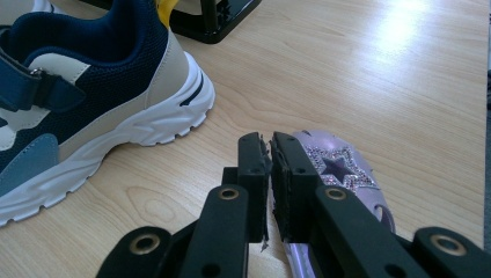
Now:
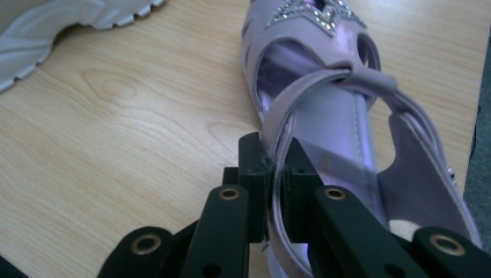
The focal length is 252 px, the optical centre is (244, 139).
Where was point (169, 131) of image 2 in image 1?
hidden
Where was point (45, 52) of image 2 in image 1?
[96, 167]
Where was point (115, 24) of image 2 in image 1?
[158, 142]
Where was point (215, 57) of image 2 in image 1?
hidden
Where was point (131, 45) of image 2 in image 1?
[171, 164]
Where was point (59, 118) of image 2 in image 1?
[104, 237]
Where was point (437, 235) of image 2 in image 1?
on the gripper
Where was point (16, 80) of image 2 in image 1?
[68, 193]
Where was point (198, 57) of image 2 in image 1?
hidden
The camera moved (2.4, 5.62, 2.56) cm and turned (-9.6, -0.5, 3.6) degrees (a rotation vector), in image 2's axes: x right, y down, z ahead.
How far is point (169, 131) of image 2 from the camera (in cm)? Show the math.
Same point in image 1: hidden, so can't triangulate
Depth ≈ 14.7 cm
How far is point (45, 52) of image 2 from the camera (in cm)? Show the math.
Same point in image 1: (96, 167)
Lens distortion: small
Without the rotation = (96, 167) rotated by (9.6, 0.5, -3.6) degrees = (101, 134)
Disparity in y = 134 - 52 = 82 px
Pixels from centre = 134 - 139 = -5 px
Depth = (focal length · move down - pixels from centre · move ahead) / disparity = (252 · 5.62 - (-5) · 2.56) / 82 = (1416.24 - (-12.8)) / 82 = 1429.04 / 82 = 17.4 cm
